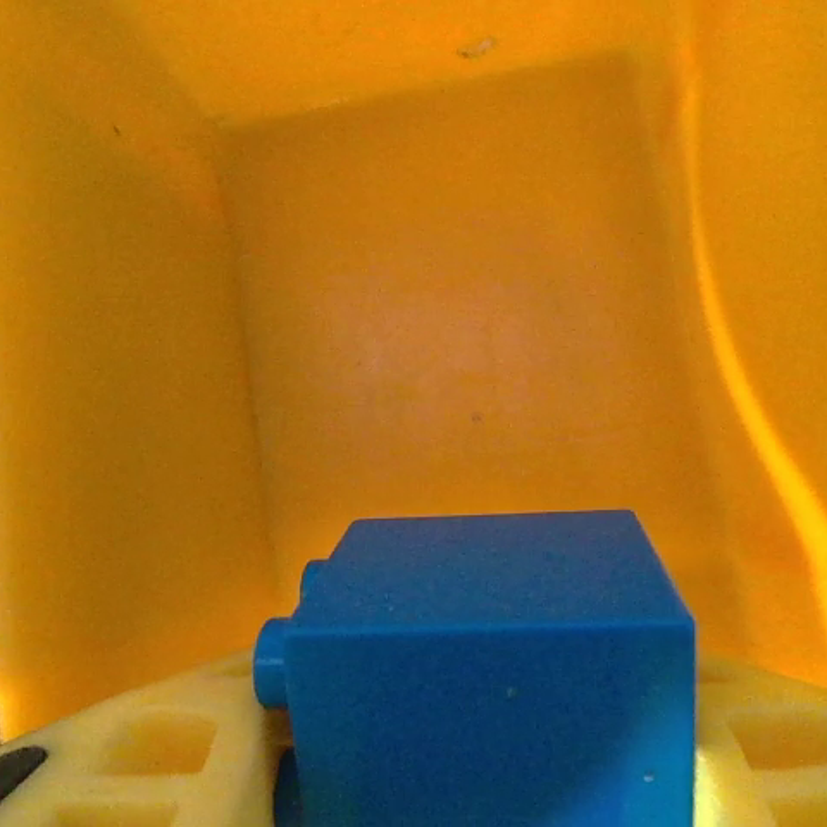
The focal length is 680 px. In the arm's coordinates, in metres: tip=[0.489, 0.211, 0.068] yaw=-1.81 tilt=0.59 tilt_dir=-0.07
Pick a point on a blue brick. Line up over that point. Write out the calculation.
Blue brick: pixel (485, 664)
Where the gripper would land: (463, 676)
Error right in the picture ≈ 0.006 m
Error up in the picture ≈ 0.009 m
Picture right, in the arm's axes = (cos(yaw), sin(yaw)) = (cos(-1.81), sin(-1.81)) = (-0.237, -0.972)
Picture up, in the arm's axes = (-sin(yaw), cos(yaw)) = (0.972, -0.237)
Move = error right × picture right + error up × picture up = 0.006 × (-0.237, -0.972) + 0.009 × (0.972, -0.237) = (0.007, -0.008) m
Goal = tip + move = (0.489, 0.211) + (0.007, -0.008) = (0.496, 0.203) m
Distance to move = √(0.007² + (-0.008)²) = 0.011 m
Already lined up (within 0.02 m)? 0.011 < 0.02, so yes
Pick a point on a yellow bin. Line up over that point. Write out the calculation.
Yellow bin: pixel (476, 310)
Where the gripper would land: (463, 676)
Error right in the picture ≈ -0.002 m
Error up in the picture ≈ 0.065 m
Picture right, in the arm's axes = (cos(yaw), sin(yaw)) = (cos(-1.81), sin(-1.81)) = (-0.237, -0.972)
Picture up, in the arm's axes = (-sin(yaw), cos(yaw)) = (0.972, -0.237)
Move = error right × picture right + error up × picture up = -0.002 × (-0.237, -0.972) + 0.065 × (0.972, -0.237) = (0.064, -0.013) m
Goal = tip + move = (0.489, 0.211) + (0.064, -0.013) = (0.553, 0.198) m
Distance to move = √(0.064² + (-0.013)²) = 0.065 m
Already lined up (within 0.02 m)? 0.065 ≥ 0.02, so no
